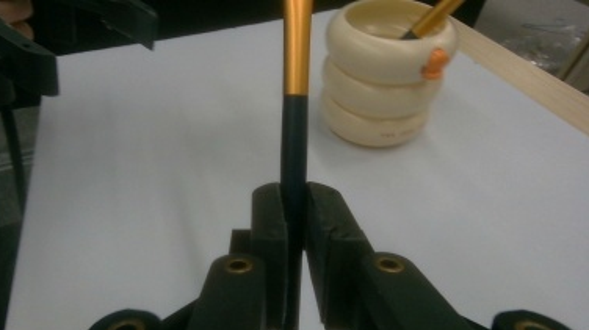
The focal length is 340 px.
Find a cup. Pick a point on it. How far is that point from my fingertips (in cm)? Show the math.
Where the fingertips would meet: at (288, 207), depth ≈ 11.2 cm
Cup: at (383, 71), depth ≈ 25.1 cm
Forward = object depth - fingertip depth = 25.1 - 11.2 = 13.9 cm
Right of the fingertips ≈ 8.1 cm
Down from the fingertips ≈ -9.3 cm
Total distance = sqrt(forward^2 + right^2 + down^2) = sqrt(13.9^2 + 8.1^2 + (-9.3)^2) = 18.6 cm
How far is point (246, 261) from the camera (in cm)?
6.7
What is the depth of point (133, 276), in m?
0.24
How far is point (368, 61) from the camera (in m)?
0.25
